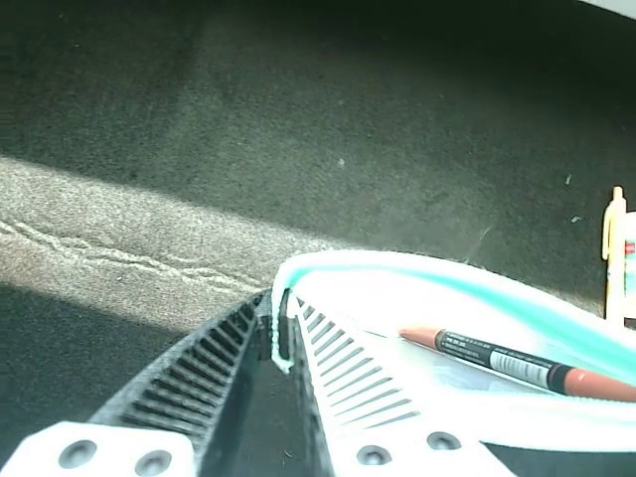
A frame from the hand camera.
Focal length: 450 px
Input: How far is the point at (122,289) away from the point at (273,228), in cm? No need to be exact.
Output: 10cm or so.
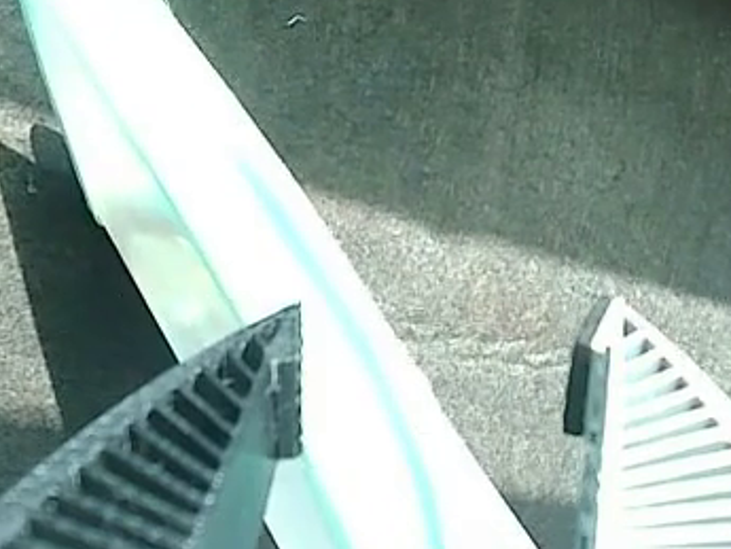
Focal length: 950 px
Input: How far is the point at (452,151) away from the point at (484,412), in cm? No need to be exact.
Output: 11cm or so.
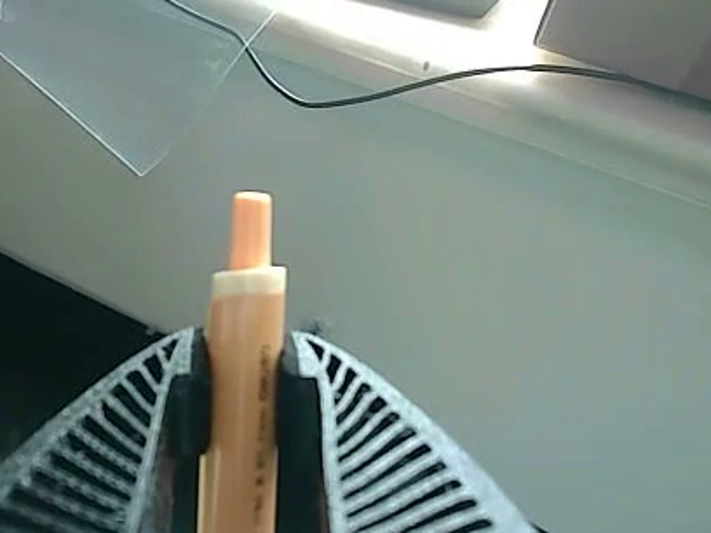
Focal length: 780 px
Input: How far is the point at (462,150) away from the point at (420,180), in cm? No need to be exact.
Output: 3cm or so.
